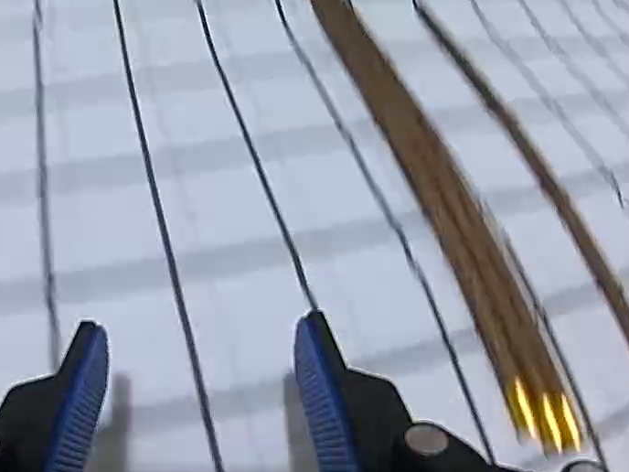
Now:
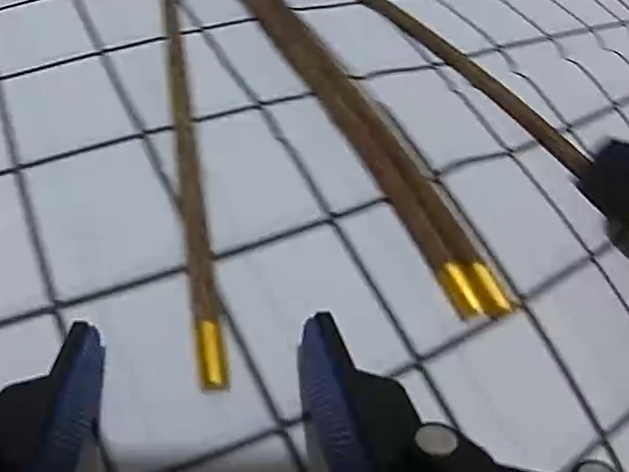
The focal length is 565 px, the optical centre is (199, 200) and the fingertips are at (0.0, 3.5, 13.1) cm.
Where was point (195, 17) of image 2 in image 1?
[334, 110]
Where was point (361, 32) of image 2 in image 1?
[481, 144]
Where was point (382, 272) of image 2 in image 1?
[476, 389]
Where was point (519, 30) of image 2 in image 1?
[624, 147]
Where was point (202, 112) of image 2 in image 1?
[335, 218]
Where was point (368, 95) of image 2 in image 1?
[486, 215]
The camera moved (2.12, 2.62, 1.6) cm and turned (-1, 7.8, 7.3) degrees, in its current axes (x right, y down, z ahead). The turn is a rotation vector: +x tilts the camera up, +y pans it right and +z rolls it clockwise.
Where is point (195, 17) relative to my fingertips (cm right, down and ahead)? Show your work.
Match in image 1: (334, 110)
Lens distortion: small
Corrected for the turn = (334, 110) rotated by (1, -7.8, -7.3) degrees = (242, 91)
Parallax in y = 91 - 17 = 74 px
Pixels from centre = 91 - 200 = -109 px
Depth = (focal length · move down - pixels from centre · move ahead) / parallax = (565 · 2.62 - (-109) · 1.6) / 74 = (1480.3 - (-174.4)) / 74 = 1654.7 / 74 = 22.4 cm
Right of the camera ≈ -0.2 cm
Down from the camera ≈ -7.5 cm
Offset = (right, down, depth) - fingertips = (-0.2, -7.5, 22.4) - (0.0, 3.5, 13.1) = (-0.2, -11.0, 9.3) cm
Would the fingertips close on that exact spot? no
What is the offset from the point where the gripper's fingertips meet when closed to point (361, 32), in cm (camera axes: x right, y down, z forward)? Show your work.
Match in image 1: (481, 144)
Lens distortion: significant, but it mostly cancels in the depth
Corrected for the turn = (481, 144) rotated by (1, -7.8, -7.3) degrees = (382, 109)
Parallax in y = 109 - 32 = 77 px
Pixels from centre = 109 - 200 = -91 px
Depth = (focal length · move down - pixels from centre · move ahead) / parallax = (565 · 2.62 - (-91) · 1.6) / 77 = (1480.3 - (-145.6)) / 77 = 1625.9 / 77 = 21.1 cm
Right of the camera ≈ 6.5 cm
Down from the camera ≈ -6.7 cm
Offset = (right, down, depth) - fingertips = (6.5, -6.7, 21.1) - (0.0, 3.5, 13.1) = (6.5, -10.2, 8.0) cm
Would the fingertips close on that exact spot? no
